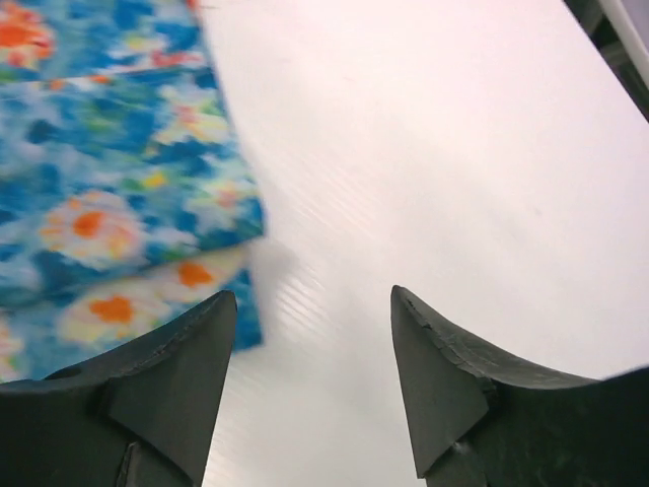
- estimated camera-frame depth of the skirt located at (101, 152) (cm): 18.2
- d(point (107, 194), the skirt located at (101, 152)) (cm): 1.9
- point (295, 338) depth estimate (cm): 21.9
